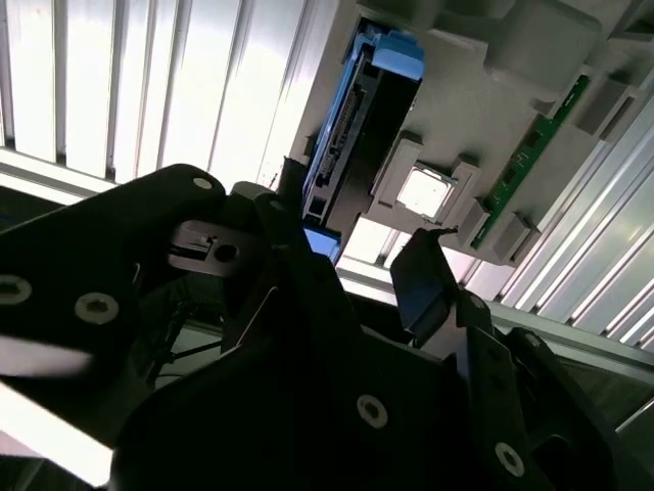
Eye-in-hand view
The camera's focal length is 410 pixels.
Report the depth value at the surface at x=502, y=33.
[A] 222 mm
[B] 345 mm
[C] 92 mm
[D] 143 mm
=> [D]
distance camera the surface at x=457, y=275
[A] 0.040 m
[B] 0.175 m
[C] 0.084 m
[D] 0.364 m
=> [D]
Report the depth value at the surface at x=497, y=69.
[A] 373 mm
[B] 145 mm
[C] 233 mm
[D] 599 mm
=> [B]
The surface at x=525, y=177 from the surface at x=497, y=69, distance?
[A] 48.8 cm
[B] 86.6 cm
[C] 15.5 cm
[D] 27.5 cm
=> [C]
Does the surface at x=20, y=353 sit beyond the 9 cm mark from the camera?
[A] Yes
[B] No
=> [B]
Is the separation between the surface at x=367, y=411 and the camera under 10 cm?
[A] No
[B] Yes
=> [B]
